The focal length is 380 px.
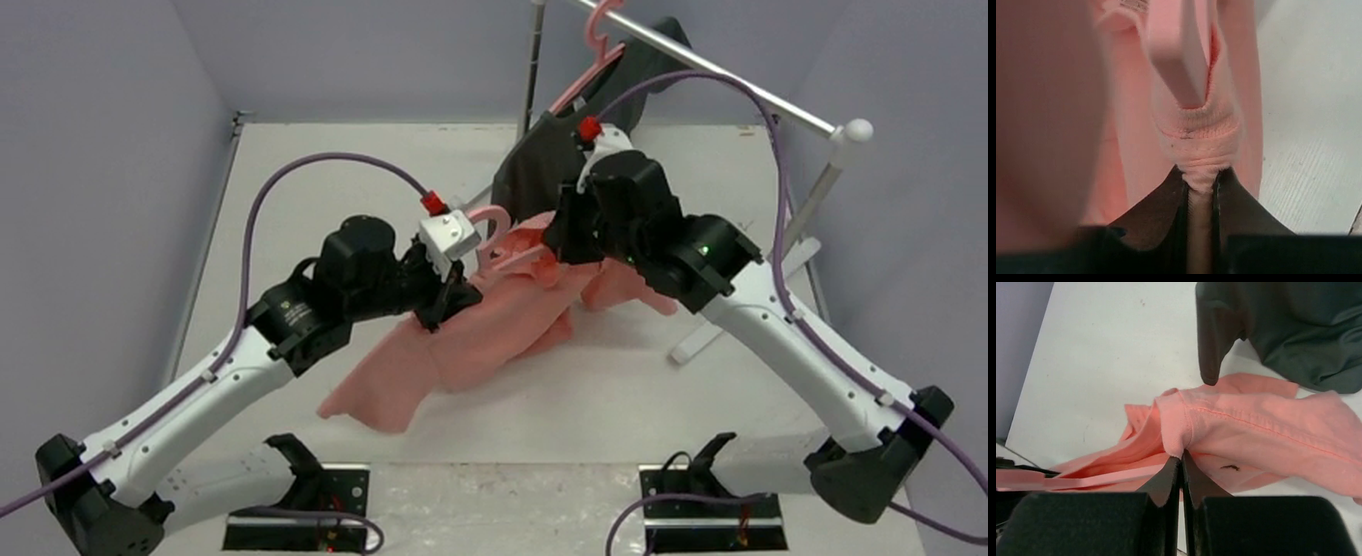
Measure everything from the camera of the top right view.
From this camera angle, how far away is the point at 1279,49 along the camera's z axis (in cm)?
42.0

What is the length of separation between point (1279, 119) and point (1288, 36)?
0.331 feet

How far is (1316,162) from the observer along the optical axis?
391mm

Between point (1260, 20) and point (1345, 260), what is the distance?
0.428 m

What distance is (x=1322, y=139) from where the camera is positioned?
0.396 m

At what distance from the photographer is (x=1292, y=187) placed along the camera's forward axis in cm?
38.6

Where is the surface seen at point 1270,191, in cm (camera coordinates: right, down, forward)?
(9.5, 5.6, 38.5)

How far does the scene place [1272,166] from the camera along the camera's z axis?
1.282 ft

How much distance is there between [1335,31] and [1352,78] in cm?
6.2

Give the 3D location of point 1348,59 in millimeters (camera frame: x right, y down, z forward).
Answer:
(197, -91, 416)

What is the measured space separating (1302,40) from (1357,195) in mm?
184

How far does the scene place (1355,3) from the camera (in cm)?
43.2

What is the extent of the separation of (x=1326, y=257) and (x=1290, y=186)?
1.212 ft

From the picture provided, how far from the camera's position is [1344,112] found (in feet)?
1.322

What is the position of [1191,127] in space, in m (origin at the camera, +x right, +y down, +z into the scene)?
(0.004, -0.003, 0.105)

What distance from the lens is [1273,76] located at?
413 millimetres

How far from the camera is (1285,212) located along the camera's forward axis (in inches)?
14.98

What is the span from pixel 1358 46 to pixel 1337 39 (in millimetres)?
27

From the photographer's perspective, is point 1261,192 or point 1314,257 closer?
point 1314,257
